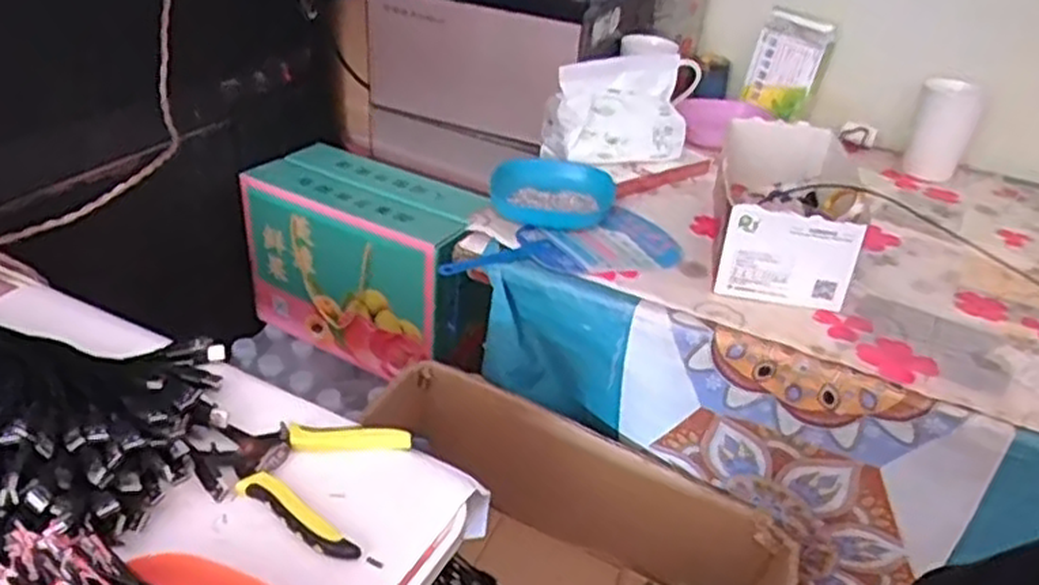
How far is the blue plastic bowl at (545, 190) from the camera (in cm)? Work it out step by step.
Edge pixels: (489, 184), (615, 201)
Physical size ≈ 14.6 cm
Size in the image = √((615 - 489)² + (201 - 184)²) = 127 px
Focal length ≈ 790 px
Distance = focal length · physical size / size in the image = 790 · 14.6 / 127 = 90.8 cm
